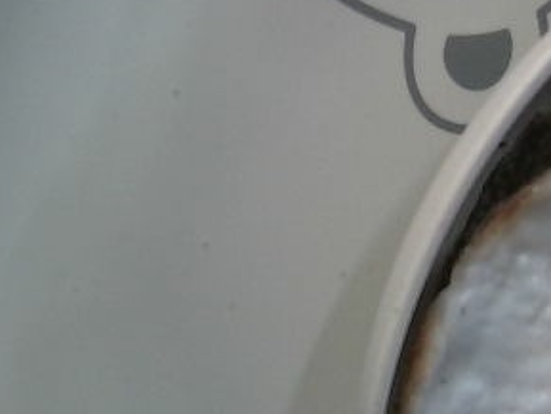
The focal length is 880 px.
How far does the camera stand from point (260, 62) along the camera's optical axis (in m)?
0.175

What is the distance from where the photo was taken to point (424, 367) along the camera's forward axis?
15.3 cm

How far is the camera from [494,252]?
153 millimetres

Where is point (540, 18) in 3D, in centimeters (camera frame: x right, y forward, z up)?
(6.0, 19.6, 4.3)

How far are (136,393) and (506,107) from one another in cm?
9.4

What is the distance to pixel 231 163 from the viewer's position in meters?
0.178

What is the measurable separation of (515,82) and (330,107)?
0.041 m

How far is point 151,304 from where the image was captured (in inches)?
7.08

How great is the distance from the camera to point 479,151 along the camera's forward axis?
15.1cm

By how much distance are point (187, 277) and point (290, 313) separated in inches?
0.99

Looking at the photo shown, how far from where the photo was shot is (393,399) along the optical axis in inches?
6.21

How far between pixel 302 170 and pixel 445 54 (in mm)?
41

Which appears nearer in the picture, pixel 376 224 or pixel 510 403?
pixel 510 403

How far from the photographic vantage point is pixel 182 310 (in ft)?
0.599

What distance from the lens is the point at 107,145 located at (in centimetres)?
16.9

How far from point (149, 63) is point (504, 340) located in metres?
0.083

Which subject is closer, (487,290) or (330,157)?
(487,290)

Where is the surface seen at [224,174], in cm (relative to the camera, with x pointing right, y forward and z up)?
(-1.0, 17.9, 0.7)

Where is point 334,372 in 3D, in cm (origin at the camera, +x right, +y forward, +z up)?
(1.3, 19.9, -3.7)

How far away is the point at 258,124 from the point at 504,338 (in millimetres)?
63

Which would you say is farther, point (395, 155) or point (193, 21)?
point (395, 155)
